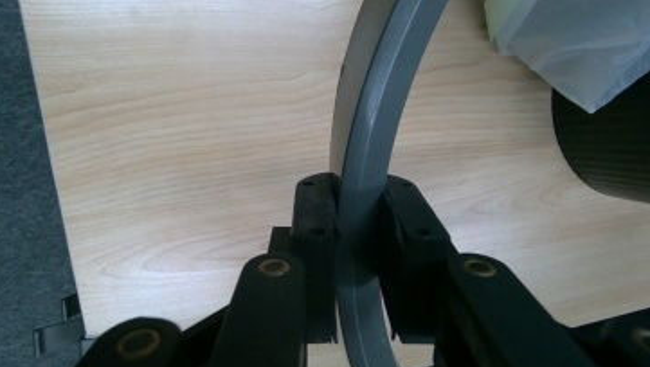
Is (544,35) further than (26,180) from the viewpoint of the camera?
No

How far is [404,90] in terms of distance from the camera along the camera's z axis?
0.085m

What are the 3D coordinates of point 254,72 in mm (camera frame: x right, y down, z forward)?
(-53, -84, 295)

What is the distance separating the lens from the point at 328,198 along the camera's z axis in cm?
9.3

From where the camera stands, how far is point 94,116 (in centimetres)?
27.0

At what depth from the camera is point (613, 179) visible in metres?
0.349

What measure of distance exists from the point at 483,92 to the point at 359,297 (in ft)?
0.996

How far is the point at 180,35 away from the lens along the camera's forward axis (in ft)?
0.916

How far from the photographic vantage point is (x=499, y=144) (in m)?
0.357

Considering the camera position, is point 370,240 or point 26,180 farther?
point 26,180

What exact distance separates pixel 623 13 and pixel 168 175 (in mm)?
314

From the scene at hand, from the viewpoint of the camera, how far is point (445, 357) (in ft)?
0.246

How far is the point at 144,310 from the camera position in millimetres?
291

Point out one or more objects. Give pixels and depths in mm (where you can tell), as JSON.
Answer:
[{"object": "plastic bag", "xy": [598, 31], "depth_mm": 255}, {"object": "black bin", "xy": [625, 150], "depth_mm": 316}, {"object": "grey ring", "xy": [373, 132]}]

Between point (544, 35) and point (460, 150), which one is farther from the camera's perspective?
point (460, 150)

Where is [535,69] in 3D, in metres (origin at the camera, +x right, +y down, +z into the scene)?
(0.168, -0.091, 0.316)

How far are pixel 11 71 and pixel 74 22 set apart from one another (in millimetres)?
711
